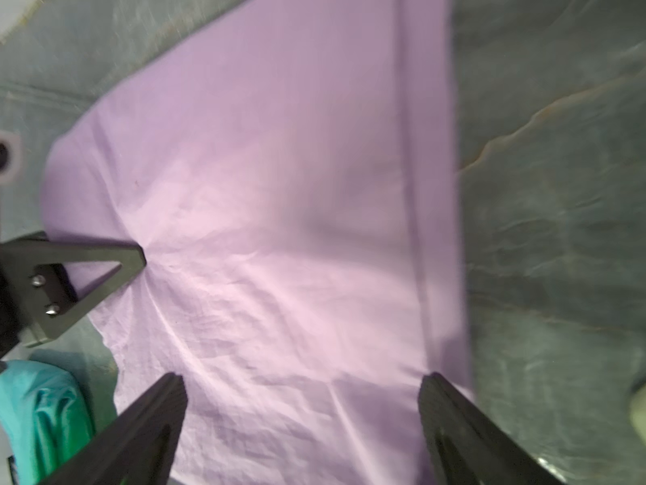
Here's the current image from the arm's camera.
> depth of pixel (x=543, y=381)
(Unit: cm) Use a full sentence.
Pixel (x=543, y=381) sits 11.4 cm from the camera.
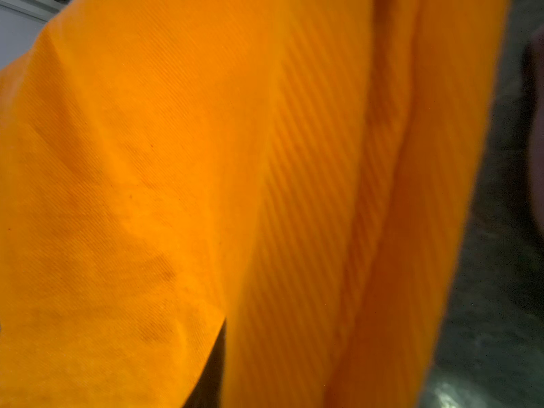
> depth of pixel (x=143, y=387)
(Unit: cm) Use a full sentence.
Pixel (x=143, y=387) sits 9.9 cm from the camera.
